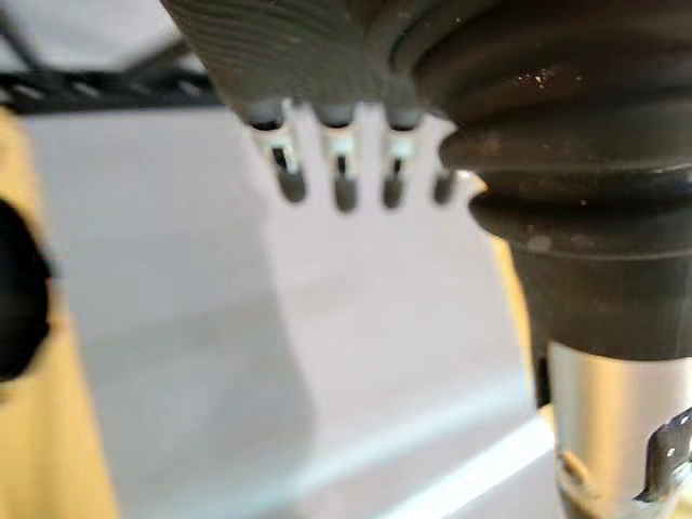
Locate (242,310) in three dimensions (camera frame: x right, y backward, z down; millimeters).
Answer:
(-220, -634, 82)

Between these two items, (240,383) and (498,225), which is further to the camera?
(240,383)

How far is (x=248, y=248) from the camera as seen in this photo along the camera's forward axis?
0.65m

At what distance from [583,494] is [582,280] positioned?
0.233ft

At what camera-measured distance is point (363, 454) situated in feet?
2.30

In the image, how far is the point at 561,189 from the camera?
66 millimetres

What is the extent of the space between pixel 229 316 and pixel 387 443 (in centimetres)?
44.2

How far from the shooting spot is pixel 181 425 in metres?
0.57

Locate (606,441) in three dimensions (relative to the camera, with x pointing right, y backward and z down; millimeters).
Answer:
(66, -87, 46)

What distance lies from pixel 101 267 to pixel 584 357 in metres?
0.67

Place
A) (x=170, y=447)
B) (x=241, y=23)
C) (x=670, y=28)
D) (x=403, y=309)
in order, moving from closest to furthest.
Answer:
(x=670, y=28)
(x=241, y=23)
(x=170, y=447)
(x=403, y=309)

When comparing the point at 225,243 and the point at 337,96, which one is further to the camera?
the point at 225,243

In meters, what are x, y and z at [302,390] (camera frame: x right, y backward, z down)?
(-0.110, -0.665, 0.248)

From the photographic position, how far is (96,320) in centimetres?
53.4

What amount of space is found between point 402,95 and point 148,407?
646 millimetres

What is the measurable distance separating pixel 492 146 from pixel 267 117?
0.07m

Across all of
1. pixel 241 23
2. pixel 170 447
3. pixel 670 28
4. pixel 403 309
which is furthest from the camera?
pixel 403 309

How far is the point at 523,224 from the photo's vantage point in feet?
0.24

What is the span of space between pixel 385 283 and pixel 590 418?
674 mm

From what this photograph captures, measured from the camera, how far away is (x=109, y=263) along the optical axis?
55.1cm

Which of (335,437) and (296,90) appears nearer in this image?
(296,90)

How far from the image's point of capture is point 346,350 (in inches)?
27.93

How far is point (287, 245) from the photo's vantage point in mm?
682
